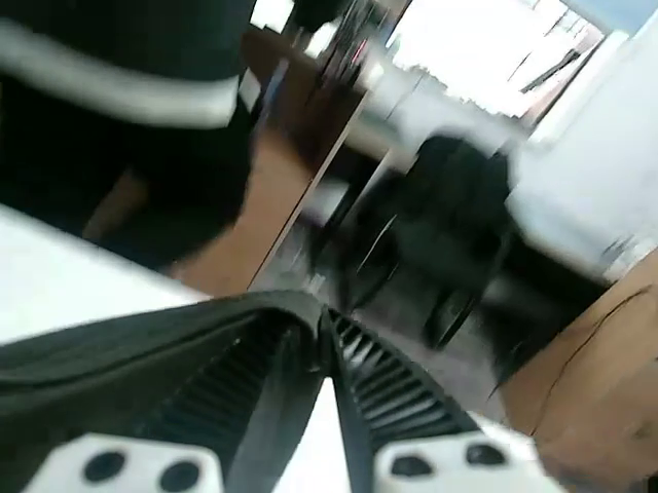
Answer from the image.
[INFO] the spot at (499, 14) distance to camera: 225.1 cm
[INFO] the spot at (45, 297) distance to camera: 43.2 cm
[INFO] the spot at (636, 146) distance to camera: 249.5 cm
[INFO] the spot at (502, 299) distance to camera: 225.3 cm
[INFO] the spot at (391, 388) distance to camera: 9.4 cm
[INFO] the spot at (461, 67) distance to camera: 236.4 cm
